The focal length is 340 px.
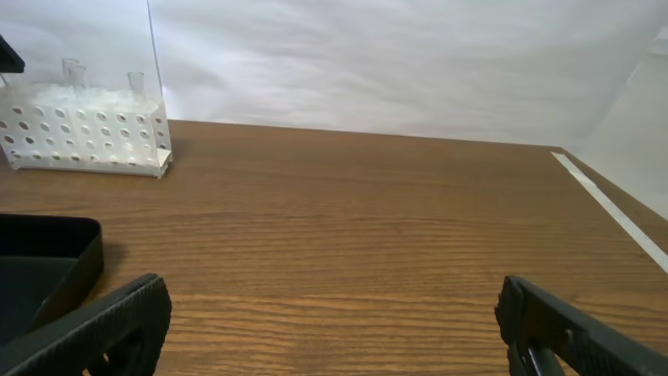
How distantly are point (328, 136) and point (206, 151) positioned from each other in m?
0.21

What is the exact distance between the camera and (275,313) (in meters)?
0.29

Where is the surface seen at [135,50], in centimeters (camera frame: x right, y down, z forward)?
(-30.7, -21.9, 52.9)

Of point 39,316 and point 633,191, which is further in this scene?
point 633,191

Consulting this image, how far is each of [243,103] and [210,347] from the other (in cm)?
43.6

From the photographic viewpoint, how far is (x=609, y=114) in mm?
668

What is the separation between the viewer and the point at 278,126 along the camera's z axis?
624mm

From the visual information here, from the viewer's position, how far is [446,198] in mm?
482

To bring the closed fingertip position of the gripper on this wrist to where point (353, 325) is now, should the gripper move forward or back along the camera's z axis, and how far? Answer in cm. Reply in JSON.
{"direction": "forward", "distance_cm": 19.1}

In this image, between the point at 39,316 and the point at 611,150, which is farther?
the point at 611,150

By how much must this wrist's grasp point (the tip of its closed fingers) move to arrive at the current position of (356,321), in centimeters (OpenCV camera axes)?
(2.1, 8.2, 19.5)

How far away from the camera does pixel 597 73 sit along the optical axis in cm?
62.2

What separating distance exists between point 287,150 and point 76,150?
27.5 centimetres

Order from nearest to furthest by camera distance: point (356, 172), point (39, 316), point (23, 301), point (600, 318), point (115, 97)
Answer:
1. point (39, 316)
2. point (23, 301)
3. point (600, 318)
4. point (115, 97)
5. point (356, 172)

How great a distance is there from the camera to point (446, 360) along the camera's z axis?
272mm

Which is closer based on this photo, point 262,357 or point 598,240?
point 262,357

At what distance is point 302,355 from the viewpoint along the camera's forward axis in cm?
26.2

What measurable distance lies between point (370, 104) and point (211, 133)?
0.919ft

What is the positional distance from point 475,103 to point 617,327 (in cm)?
42.9

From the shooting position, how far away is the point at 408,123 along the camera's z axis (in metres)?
0.65

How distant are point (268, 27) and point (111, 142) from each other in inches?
11.19

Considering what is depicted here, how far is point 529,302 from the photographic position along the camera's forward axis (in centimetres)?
8.4

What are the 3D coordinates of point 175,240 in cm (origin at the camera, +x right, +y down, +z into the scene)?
(-16.1, 5.1, 35.0)

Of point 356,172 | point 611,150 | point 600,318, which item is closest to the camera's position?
point 600,318

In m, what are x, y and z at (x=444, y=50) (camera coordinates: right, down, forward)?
(0.188, -0.237, 0.574)

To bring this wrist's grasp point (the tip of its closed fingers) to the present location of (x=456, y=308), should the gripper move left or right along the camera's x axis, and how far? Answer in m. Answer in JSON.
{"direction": "right", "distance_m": 0.116}

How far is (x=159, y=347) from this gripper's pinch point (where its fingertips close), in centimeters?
5.0
